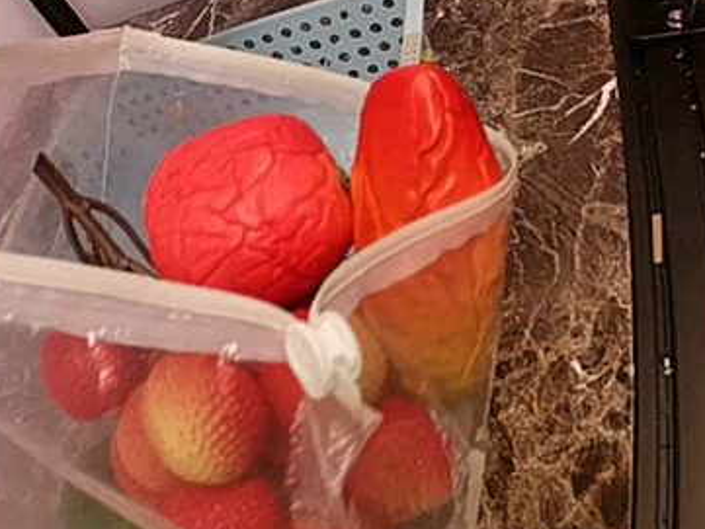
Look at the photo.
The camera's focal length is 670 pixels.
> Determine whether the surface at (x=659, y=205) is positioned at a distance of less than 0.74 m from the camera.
Yes
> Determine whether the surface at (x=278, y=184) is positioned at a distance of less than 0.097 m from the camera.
No
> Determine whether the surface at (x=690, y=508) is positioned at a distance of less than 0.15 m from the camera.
No
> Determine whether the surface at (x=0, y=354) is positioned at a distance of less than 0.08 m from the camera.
No
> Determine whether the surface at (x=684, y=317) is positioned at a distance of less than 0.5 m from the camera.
Yes
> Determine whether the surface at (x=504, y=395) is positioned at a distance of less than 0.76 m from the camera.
Yes
